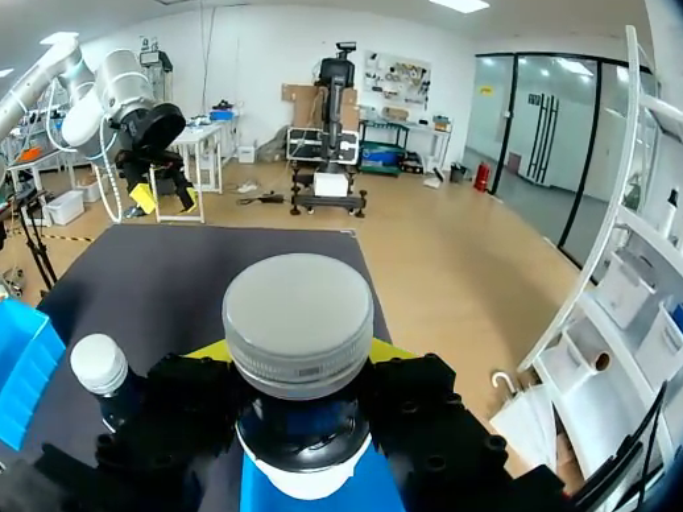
(1) Based on this photo, what's the distance between pixel x=479, y=57 and pixel x=239, y=16, in meters? Round it.
Solution: 3.9 m
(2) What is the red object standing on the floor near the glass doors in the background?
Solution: It is a fire extinguisher.
(3) Estimate the distance that separates the cap at x=299, y=325 and pixel x=195, y=27. I need it in meters. Round it.
Solution: 4.6 m
(4) Does the cap at x=299, y=325 sit beyond the 0.1 m mark from the camera? Return a boolean.
Solution: False
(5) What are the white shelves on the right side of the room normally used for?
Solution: They are used for storing and organising things.
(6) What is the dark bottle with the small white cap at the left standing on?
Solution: It is standing on the dark grey tabletop.
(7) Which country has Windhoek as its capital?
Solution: Namibia
